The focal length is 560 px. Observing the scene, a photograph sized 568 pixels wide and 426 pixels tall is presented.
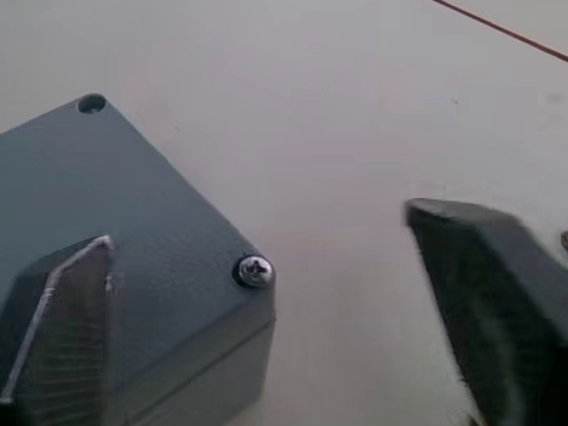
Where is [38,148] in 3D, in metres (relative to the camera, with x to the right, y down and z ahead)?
(-0.060, -0.016, 0.129)

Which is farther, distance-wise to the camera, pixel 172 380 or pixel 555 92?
pixel 555 92

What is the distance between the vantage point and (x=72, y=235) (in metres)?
0.113

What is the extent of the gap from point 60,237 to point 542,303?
8.9 centimetres

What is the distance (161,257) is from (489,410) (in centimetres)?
6.4

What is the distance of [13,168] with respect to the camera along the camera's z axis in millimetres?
124

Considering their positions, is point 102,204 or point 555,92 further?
point 555,92

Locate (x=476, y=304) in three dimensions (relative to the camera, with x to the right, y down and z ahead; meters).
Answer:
(0.027, 0.013, 0.081)

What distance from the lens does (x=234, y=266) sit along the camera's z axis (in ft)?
0.363

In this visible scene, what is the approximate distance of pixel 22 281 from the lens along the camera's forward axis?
0.077 m

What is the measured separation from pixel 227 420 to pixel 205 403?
0.065 ft

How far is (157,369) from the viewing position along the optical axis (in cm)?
9.7

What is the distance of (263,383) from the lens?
0.142 meters

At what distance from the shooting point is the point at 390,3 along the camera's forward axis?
28.1 centimetres

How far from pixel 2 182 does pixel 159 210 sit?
0.127ft

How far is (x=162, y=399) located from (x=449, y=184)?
0.134m

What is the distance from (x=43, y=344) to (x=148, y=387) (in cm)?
3.6

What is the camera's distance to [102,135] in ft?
0.435

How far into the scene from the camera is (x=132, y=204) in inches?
4.70

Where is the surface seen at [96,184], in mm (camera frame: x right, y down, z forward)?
(-43, -6, 123)
